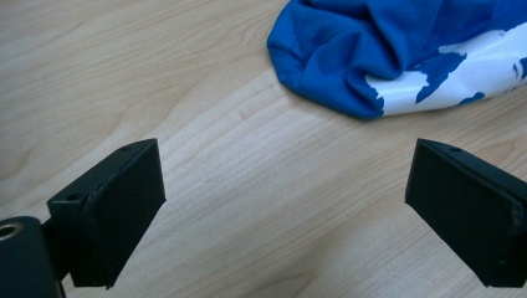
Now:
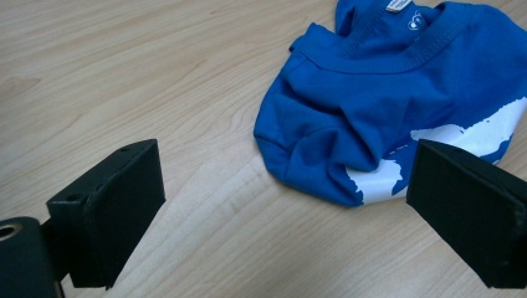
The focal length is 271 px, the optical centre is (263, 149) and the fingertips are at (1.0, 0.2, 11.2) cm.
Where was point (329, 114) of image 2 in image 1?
[353, 18]
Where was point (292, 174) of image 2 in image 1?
[307, 82]
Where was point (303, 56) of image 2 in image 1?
out of view
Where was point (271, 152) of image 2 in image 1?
[285, 62]
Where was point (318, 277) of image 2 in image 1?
[330, 184]
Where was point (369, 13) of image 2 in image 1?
out of view
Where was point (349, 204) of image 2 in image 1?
[368, 114]
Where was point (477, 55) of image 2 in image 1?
out of view
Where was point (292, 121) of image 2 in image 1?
[310, 27]
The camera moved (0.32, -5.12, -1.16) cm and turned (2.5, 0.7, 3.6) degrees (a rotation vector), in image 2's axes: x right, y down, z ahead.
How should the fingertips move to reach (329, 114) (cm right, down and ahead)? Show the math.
Match in image 1: (353, 18)
Lens distortion: small
Without the rotation = (353, 18) rotated by (-2.5, -0.7, -3.6) degrees = (340, 28)
Disparity in y = 28 - 114 = -86 px
Pixels from centre = 28 - 149 = -121 px
Depth = (focal length × move down - pixels from centre × move ahead) / disparity = (271 × (-5.12) - (-121) × (-1.16)) / (-86) = (-1387.52 - 140.36) / (-86) = -1527.88 / (-86) = 17.8 cm
Right of the camera = (x - centre x) × depth / focal length = (329 - 263) × 17.8 / 271 = 4.3 cm
Down from the camera = (y - centre y) × depth / focal length = (114 - 149) × 17.8 / 271 = -2.3 cm
From the fingertips = (right, down, depth) - fingertips = (4.3, -2.3, 17.8) - (1.0, 0.2, 11.2) = (3.3, -2.5, 6.6) cm
Between the fingers? no
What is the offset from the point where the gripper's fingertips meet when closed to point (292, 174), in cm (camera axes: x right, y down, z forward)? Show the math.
Match in image 1: (307, 82)
Lens distortion: small
Without the rotation = (307, 82) rotated by (-2.5, -0.7, -3.6) degrees = (299, 92)
Disparity in y = 92 - 174 = -82 px
Pixels from centre = 92 - 149 = -57 px
Depth = (focal length × move down - pixels from centre × move ahead) / disparity = (271 × (-5.12) - (-57) × (-1.16)) / (-82) = (-1387.52 - 66.12) / (-82) = -1453.64 / (-82) = 17.7 cm
Right of the camera = (x - centre x) × depth / focal length = (292 - 263) × 17.7 / 271 = 1.9 cm
Down from the camera = (y - centre y) × depth / focal length = (174 - 149) × 17.7 / 271 = 1.6 cm
From the fingertips = (right, down, depth) - fingertips = (1.9, 1.6, 17.7) - (1.0, 0.2, 11.2) = (0.9, 1.4, 6.5) cm
Between the fingers? no
